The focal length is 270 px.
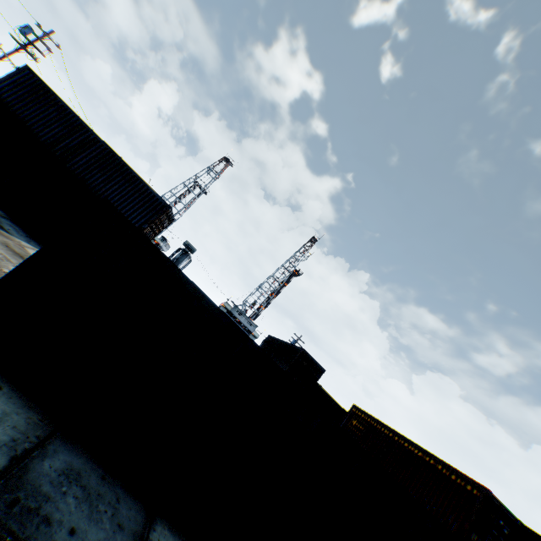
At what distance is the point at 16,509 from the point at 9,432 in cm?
104

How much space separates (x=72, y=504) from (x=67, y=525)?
29cm

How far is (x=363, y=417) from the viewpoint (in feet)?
74.5

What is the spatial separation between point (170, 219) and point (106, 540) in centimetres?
1817

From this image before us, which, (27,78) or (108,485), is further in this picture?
(27,78)

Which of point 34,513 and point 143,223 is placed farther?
point 143,223

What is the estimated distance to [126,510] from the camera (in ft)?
12.9

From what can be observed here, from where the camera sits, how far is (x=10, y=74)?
16406mm

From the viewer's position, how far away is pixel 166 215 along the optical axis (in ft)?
59.9

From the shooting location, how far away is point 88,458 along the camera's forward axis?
13.7 ft

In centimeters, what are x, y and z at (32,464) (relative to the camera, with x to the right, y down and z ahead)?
(-299, 243, 339)

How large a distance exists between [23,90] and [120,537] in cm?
2343

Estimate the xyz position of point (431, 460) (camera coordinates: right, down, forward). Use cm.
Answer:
(959, 1130, 1611)

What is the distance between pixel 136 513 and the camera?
4.04m

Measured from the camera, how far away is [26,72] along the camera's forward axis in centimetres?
1669

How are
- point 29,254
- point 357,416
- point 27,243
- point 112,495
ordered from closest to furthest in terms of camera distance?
point 112,495
point 29,254
point 27,243
point 357,416

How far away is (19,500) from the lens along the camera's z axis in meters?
2.95

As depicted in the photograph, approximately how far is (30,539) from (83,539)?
62 centimetres

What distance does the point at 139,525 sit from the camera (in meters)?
3.91

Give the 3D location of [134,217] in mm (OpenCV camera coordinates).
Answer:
(-8566, -3336, 17078)

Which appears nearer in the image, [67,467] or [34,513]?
[34,513]

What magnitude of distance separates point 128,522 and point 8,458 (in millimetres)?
1822

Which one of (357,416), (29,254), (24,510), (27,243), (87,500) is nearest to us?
(24,510)
